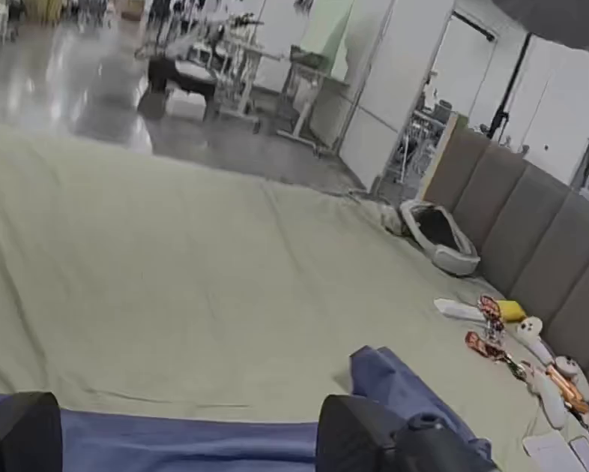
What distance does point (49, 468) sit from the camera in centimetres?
8.4

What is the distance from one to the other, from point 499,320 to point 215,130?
2.993m

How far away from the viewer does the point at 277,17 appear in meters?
5.665

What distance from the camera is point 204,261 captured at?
2.329 ft

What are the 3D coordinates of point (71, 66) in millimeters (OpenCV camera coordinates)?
(-2312, -1832, 3854)

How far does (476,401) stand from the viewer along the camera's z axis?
2.207 feet

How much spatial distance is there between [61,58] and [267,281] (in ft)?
15.434

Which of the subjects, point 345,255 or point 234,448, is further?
point 345,255

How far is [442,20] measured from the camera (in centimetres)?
268.1

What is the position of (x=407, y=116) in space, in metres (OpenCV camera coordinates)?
(0.843, -0.841, 2.986)

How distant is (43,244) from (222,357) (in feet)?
1.039

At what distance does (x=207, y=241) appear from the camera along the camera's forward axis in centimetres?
77.4

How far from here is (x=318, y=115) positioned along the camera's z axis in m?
4.593

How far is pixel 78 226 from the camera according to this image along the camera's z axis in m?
0.637

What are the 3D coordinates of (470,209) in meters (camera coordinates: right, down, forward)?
(0.548, -0.074, 1.262)

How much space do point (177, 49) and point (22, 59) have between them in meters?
1.677

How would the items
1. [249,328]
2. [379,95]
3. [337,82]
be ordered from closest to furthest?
[249,328] < [379,95] < [337,82]

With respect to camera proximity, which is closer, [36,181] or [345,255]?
[36,181]

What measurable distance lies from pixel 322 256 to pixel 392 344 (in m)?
0.266

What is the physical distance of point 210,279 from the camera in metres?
0.673

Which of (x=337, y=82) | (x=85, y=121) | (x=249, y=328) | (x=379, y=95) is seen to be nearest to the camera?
(x=249, y=328)

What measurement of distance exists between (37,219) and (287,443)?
511 millimetres

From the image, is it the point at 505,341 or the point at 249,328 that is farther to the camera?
the point at 505,341
